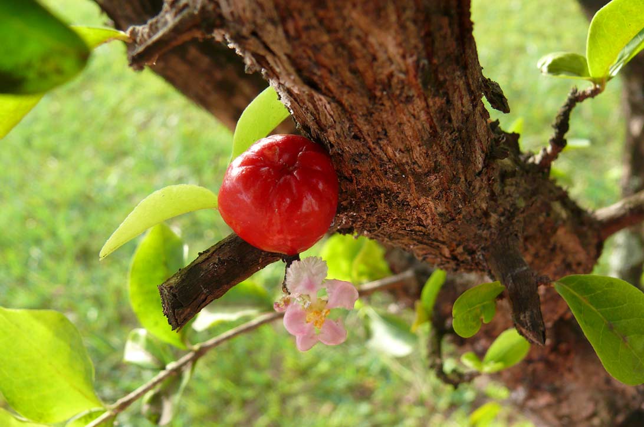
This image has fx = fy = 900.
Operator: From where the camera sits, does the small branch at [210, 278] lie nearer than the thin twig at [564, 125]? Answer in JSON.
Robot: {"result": true}
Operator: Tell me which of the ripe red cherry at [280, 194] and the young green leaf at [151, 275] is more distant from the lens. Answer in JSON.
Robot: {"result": "young green leaf"}
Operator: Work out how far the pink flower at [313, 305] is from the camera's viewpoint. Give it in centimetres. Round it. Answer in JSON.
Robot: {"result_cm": 16}
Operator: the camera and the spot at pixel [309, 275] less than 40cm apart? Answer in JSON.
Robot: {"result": true}
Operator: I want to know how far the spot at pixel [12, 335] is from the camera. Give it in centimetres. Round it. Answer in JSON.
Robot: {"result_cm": 18}
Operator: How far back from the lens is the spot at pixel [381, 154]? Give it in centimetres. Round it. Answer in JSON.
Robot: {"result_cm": 15}
